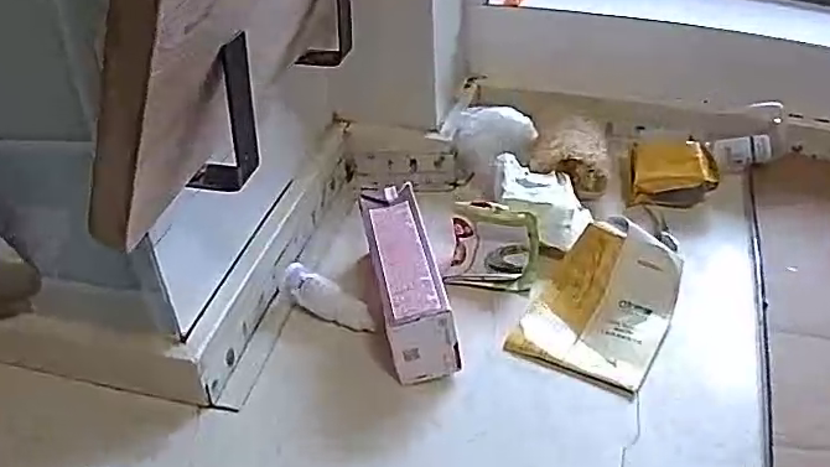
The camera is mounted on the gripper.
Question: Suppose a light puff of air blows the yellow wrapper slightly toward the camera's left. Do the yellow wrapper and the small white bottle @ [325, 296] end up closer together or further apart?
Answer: closer together

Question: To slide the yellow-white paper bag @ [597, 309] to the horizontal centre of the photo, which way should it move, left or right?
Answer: left

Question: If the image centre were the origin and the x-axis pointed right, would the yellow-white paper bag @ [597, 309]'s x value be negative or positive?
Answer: positive

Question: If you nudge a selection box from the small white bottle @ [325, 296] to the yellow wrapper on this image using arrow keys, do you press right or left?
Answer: right

